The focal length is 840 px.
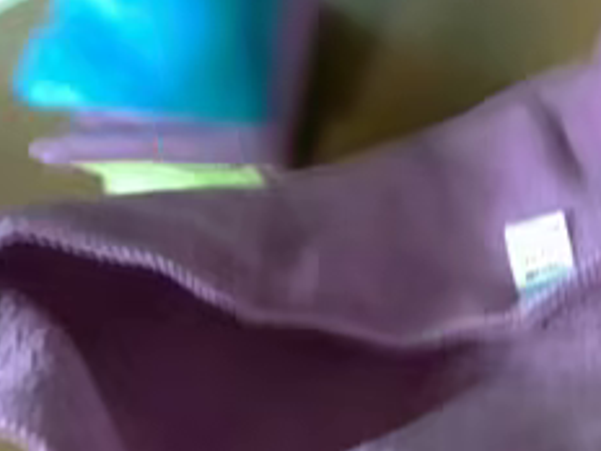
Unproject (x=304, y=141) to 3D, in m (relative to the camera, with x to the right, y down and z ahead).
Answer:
(0.004, -0.042, 0.445)

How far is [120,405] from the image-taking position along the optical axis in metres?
0.235

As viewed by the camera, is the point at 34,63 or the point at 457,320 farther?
the point at 34,63

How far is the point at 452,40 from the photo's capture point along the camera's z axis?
390 mm

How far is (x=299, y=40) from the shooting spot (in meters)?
0.444

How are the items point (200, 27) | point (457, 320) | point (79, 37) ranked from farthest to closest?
point (79, 37), point (200, 27), point (457, 320)

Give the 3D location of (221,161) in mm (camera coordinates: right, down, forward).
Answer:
(-37, -31, 445)

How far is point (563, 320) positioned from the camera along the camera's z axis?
256 mm

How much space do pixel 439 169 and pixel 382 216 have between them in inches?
1.21

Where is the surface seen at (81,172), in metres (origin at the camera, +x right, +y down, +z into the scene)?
(-0.147, -0.035, 0.633)

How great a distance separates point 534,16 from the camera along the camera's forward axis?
354 millimetres

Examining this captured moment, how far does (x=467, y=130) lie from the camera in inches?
12.78

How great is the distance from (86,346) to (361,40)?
0.845 ft

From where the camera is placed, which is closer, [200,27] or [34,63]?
[200,27]

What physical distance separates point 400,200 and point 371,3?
17.5 cm

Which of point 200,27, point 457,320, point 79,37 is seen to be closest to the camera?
point 457,320

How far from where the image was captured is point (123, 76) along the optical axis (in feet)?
1.440

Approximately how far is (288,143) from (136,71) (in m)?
0.079

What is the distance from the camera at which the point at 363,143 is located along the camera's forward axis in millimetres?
407

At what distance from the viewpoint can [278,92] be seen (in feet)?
1.405

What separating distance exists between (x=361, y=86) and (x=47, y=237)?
0.228 metres
